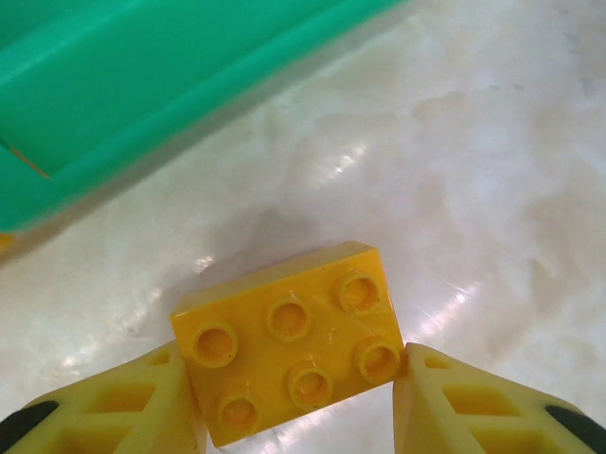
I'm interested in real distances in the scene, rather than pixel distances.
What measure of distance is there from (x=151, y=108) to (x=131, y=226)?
47 millimetres

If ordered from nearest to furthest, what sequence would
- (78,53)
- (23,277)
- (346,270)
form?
(78,53)
(346,270)
(23,277)

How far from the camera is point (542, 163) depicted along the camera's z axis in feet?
0.401

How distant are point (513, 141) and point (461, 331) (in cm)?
6.5

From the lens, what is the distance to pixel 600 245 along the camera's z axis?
0.126m

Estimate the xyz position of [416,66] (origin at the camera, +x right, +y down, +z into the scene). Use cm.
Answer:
(3.7, -5.1, 11.6)

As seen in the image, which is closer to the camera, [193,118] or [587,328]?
[193,118]

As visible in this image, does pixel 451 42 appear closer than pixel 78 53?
No

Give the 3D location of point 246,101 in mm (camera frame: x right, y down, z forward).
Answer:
(-15, -38, 110)

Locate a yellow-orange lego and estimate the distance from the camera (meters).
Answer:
(289, 340), 0.080 meters

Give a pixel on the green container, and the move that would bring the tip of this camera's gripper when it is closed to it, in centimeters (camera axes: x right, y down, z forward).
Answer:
[142, 85], offset (-3.0, -6.2, -2.4)

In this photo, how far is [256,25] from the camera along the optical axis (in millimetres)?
74

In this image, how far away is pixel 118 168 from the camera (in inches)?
3.06

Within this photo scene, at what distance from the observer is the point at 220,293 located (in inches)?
3.42

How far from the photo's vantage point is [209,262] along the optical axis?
0.112 m

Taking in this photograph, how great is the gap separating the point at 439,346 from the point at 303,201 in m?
0.065

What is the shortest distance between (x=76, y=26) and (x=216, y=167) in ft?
0.174

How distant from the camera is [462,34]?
11.7 cm

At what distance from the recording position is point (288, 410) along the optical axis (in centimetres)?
8.4
